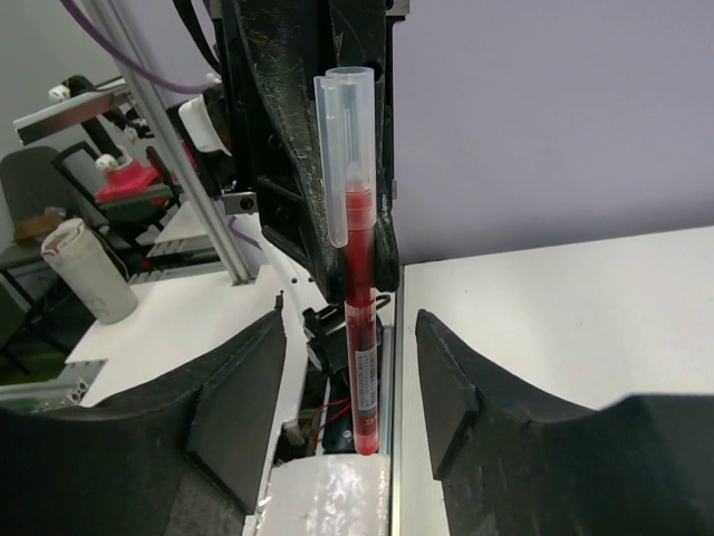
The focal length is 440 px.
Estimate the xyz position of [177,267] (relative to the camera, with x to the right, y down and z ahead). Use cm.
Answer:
(-41.9, 0.6, 96.9)

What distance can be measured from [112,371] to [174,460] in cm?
79.3

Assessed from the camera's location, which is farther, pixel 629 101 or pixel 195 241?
pixel 195 241

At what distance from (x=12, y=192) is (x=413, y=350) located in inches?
100.97

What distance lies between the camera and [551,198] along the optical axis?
2.370 ft

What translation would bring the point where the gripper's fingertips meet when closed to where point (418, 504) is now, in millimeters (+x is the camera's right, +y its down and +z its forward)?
(61, 235, 312)

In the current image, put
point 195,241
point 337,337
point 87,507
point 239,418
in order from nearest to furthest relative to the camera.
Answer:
point 87,507 → point 239,418 → point 337,337 → point 195,241

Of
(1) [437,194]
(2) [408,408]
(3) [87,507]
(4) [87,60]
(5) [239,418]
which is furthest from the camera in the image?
(4) [87,60]

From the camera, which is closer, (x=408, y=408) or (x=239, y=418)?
(x=239, y=418)

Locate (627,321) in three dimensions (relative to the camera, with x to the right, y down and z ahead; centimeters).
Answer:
(34.8, 7.5, 57.9)

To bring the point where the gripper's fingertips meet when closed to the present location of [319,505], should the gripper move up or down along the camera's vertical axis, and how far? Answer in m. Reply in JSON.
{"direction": "down", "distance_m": 0.246}

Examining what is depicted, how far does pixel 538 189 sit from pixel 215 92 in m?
0.56

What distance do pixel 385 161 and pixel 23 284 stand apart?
2.86 metres

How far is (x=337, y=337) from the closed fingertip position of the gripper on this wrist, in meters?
0.35

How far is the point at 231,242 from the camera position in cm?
79.9

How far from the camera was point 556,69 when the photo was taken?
0.60 m

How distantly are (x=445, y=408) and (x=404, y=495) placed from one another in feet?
1.43

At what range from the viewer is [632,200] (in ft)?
2.35

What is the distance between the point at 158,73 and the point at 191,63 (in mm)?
53

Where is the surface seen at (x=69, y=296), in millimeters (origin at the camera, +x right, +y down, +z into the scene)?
(-1732, 185, 2526)

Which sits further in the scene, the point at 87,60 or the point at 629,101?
the point at 87,60

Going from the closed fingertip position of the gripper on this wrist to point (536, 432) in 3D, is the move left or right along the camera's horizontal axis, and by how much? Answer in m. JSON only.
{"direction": "right", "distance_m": 0.023}

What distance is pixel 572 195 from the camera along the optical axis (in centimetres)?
71.7

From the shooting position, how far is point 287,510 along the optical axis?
1.588 feet

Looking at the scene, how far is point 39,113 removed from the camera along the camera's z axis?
2.524 feet

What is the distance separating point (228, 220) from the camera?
0.78m

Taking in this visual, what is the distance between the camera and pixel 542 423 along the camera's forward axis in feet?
0.14
